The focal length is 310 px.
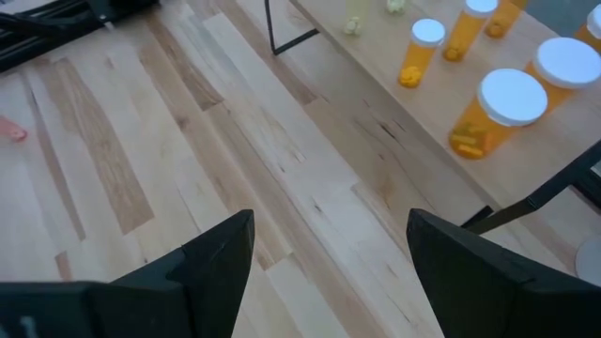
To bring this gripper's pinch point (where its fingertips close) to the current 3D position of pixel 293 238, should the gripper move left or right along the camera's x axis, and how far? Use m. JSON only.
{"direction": "left", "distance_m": 0.024}

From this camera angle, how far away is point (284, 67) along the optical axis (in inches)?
20.12

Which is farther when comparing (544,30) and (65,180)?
(65,180)

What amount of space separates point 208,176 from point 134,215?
0.111 metres

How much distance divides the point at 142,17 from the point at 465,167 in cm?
61.8

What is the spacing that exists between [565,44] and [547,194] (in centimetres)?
11.8

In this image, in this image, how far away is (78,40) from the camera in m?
0.557

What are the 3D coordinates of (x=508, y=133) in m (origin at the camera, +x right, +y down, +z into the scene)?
(0.155, -0.027, 0.228)

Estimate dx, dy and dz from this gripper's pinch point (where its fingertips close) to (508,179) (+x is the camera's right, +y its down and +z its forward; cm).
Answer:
(16.6, -1.0, 15.0)

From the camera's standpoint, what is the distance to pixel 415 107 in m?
0.293

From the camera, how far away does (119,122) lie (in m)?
0.479

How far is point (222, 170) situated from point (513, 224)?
0.397 meters

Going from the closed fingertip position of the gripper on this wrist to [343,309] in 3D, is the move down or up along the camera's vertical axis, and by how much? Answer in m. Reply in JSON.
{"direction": "down", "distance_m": 0.146}

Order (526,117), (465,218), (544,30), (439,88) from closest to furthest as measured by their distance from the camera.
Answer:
1. (526,117)
2. (439,88)
3. (544,30)
4. (465,218)

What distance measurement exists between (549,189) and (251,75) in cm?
42.8

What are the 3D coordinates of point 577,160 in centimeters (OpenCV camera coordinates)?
(20.8, -0.8, 22.9)

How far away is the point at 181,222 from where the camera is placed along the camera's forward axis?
408mm

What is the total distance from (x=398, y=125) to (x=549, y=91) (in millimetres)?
228

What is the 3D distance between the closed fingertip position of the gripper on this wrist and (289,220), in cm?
30.0

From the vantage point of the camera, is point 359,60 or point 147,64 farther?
point 147,64

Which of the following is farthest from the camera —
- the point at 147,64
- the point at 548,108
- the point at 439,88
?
the point at 147,64

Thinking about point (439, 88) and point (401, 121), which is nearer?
point (439, 88)

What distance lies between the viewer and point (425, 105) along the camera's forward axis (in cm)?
29.3

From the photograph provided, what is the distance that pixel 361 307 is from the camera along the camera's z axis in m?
0.357

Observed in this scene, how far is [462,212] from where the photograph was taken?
1.306ft

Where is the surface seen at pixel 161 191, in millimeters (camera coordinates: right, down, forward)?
(-202, 30, 428)

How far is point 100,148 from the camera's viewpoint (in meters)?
0.460
